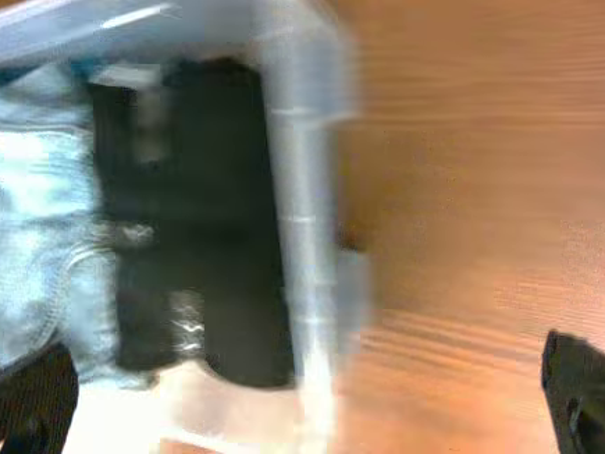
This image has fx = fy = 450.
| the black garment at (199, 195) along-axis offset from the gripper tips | 15.7 centimeters |
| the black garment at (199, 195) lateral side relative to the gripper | left |
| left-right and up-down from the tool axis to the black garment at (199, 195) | 5.1 centimeters to the left / 3.0 centimeters down |
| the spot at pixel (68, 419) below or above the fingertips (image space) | below |
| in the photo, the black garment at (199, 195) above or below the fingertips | above |
